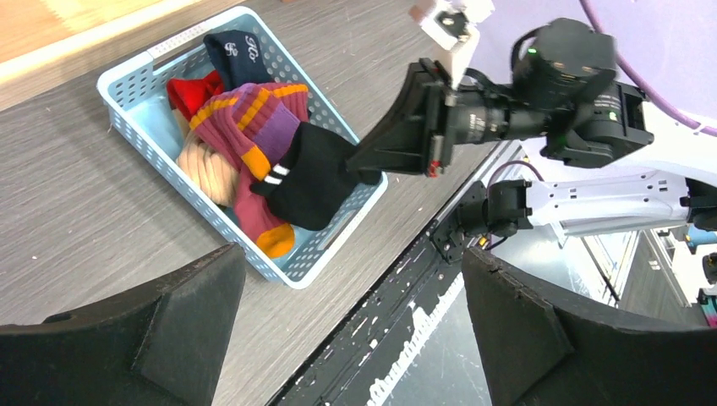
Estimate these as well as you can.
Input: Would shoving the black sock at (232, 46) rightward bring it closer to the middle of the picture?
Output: yes
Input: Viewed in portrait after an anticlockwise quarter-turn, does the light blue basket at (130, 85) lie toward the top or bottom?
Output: bottom
